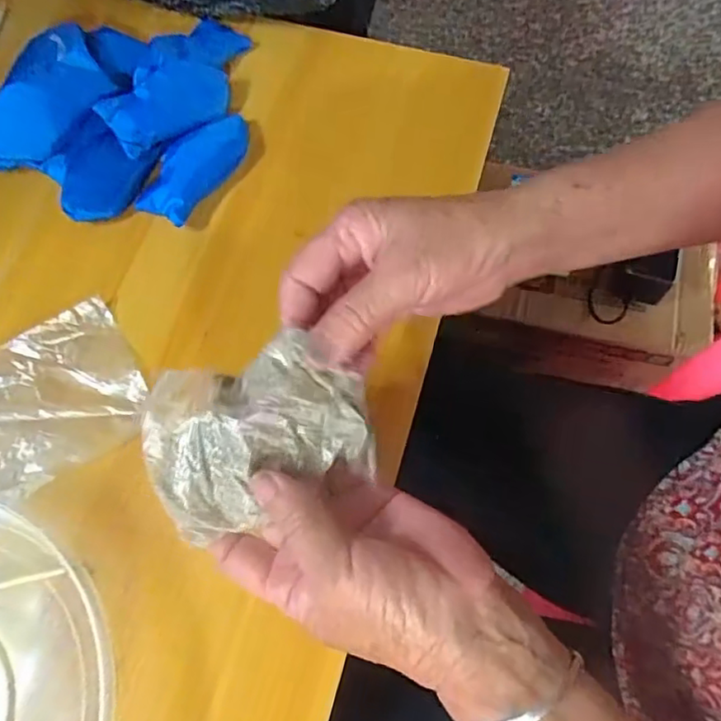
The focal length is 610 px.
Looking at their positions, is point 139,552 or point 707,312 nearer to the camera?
point 139,552

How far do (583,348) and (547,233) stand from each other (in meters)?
0.44

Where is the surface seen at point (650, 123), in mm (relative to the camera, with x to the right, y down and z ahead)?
(524, -429, 1093)

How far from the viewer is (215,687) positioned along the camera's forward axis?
320 mm

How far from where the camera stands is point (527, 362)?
0.74m

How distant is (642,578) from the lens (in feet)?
1.22

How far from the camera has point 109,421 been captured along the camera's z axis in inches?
14.60

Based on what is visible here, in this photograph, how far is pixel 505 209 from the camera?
0.28 metres

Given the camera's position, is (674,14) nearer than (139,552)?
No

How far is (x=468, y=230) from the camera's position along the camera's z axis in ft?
0.90

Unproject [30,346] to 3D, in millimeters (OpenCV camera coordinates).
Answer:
(-214, -9, 390)

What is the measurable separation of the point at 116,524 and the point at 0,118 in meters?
0.30

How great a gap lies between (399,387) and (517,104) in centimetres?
91.1

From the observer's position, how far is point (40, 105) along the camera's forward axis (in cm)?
42.3

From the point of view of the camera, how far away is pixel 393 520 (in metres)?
0.28

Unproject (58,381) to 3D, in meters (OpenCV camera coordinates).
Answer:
(-0.192, 0.013, 0.382)

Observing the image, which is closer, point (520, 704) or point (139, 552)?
point (520, 704)

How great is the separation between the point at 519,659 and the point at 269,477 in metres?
0.13

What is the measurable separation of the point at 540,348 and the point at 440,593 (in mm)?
499

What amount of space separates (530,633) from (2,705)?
275 mm

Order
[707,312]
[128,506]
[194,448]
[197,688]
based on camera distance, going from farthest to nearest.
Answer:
[707,312] > [128,506] > [197,688] > [194,448]

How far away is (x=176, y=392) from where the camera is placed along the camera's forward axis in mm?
290

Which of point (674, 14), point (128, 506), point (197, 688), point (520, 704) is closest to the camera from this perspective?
point (520, 704)
